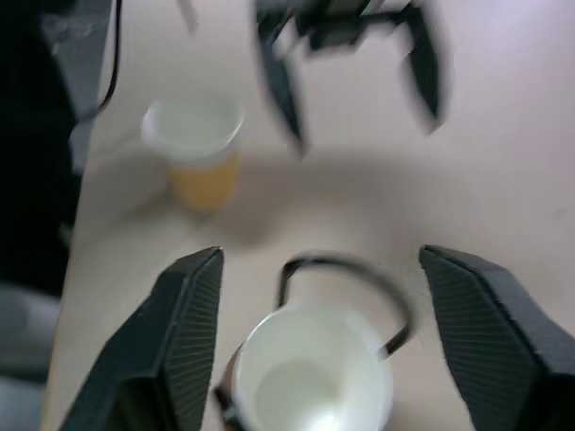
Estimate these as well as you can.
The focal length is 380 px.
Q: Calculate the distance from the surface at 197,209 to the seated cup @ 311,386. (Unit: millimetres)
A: Approximately 178 millimetres.
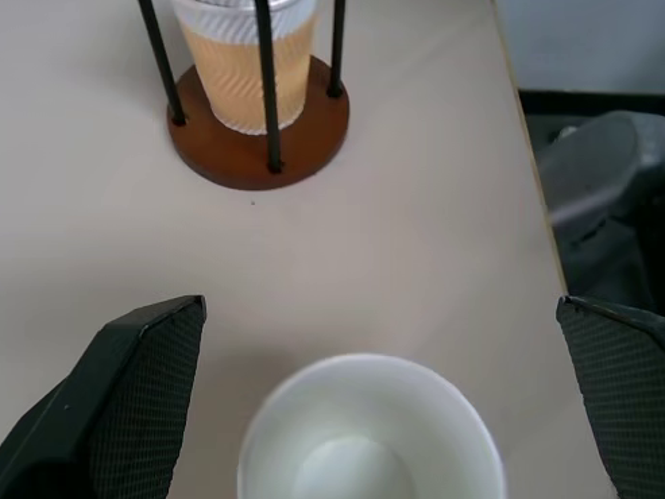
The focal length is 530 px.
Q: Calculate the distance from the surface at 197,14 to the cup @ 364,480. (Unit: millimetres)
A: Approximately 206 millimetres.
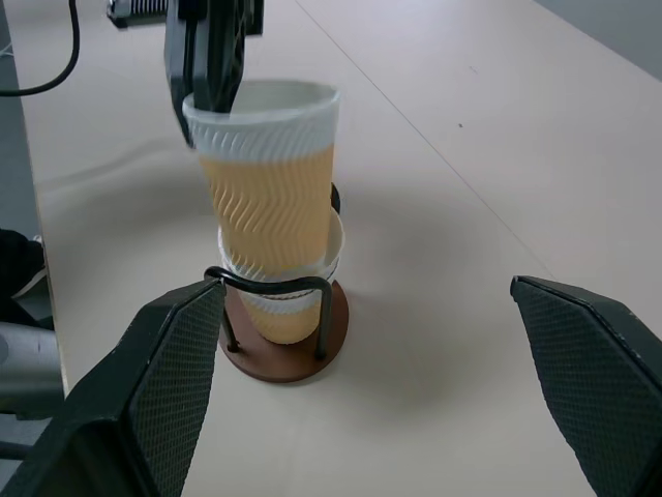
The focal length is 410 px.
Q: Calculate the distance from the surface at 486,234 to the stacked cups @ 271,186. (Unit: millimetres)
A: Approximately 271 millimetres.
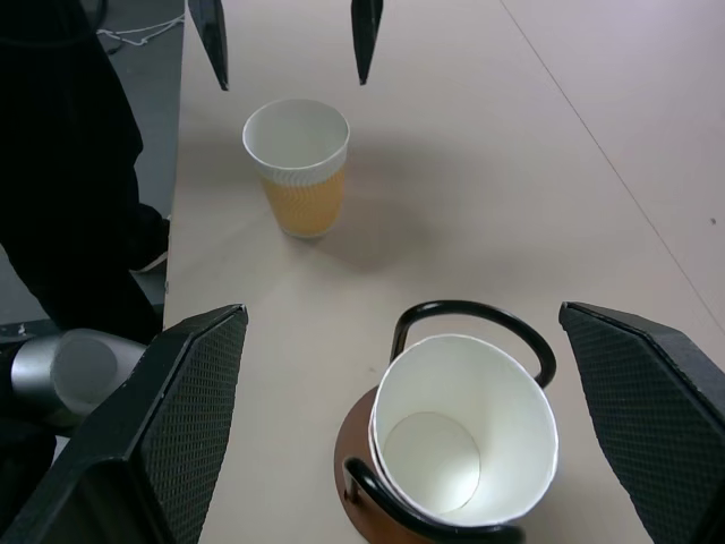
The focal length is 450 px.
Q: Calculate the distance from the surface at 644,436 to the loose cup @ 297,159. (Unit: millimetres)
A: Approximately 300 millimetres.
